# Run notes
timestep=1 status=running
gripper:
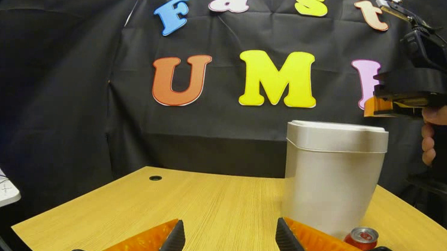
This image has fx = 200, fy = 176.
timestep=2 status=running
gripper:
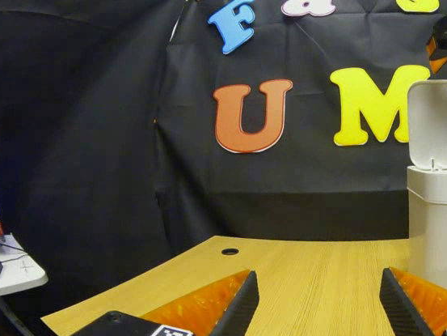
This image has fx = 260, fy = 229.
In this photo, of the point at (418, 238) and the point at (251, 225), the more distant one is the point at (251, 225).
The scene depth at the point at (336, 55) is 74.3cm.
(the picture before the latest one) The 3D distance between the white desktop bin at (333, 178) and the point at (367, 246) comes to 14.9cm.
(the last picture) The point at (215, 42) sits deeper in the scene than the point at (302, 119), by 16.8cm.
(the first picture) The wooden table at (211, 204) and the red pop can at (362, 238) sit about 39.7cm from each other.
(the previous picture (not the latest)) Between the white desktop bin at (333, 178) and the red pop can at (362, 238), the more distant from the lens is the white desktop bin.
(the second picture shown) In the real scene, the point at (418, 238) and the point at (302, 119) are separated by 58.3cm, point to point.
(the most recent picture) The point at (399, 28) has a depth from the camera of 64.4cm.
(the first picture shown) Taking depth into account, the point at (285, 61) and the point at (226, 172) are 62.5cm apart.
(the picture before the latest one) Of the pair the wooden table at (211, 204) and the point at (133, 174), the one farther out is the point at (133, 174).
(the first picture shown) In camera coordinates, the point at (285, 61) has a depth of 79.7cm.
